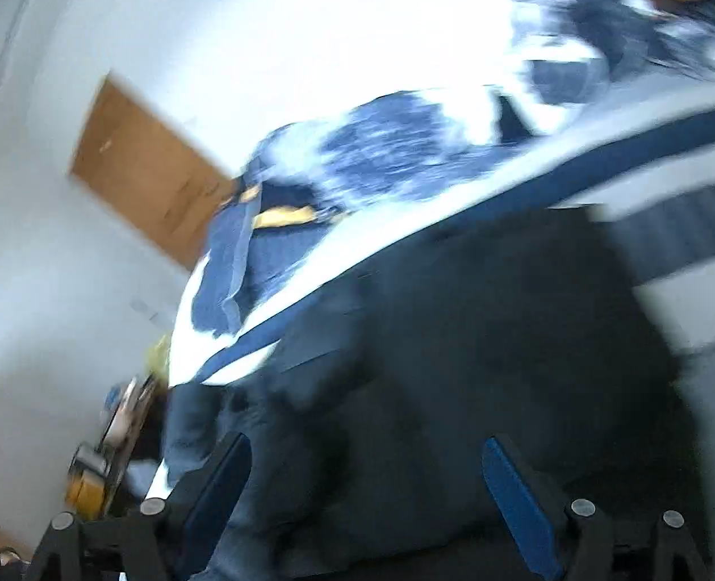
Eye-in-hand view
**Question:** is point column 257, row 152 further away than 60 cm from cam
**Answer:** yep

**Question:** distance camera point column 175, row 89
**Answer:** about 159 cm

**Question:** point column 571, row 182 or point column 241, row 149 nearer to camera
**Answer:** point column 571, row 182

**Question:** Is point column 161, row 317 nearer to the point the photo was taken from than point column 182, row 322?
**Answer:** nope

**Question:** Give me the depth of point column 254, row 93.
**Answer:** about 160 cm

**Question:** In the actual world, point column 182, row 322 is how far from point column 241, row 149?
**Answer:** about 119 cm

